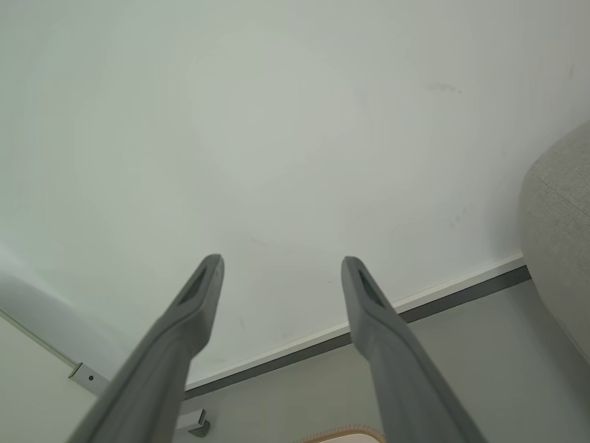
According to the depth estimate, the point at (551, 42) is forty-two centimetres from the camera.
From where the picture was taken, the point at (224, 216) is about sixty-two centimetres away.
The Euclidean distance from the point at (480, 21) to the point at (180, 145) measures fifty centimetres.
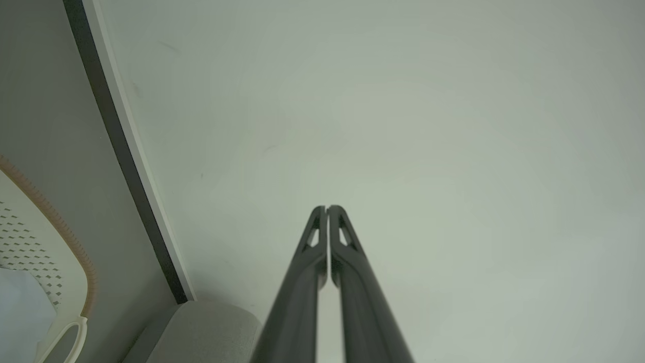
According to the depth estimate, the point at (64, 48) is forty-five centimetres from the camera.
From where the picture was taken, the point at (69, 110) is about forty-seven centimetres away.
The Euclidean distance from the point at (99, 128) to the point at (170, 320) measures fifty centimetres.
